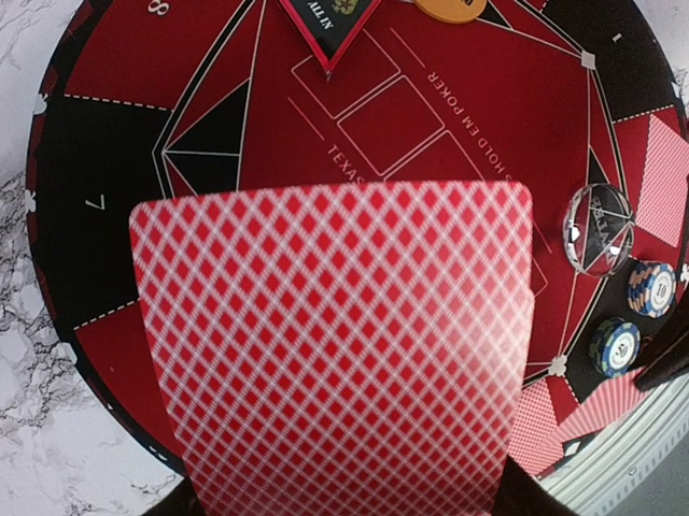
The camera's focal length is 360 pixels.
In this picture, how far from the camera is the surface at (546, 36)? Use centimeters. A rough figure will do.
Its depth is about 17 cm.
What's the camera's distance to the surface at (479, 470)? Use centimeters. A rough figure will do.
It's roughly 6 cm from the lens.
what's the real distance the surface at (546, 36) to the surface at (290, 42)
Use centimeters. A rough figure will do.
Roughly 16 cm.
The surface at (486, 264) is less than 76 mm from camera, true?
yep
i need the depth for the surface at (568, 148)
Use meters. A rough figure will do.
Somewhere near 0.19 m.
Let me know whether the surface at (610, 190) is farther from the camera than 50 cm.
nope
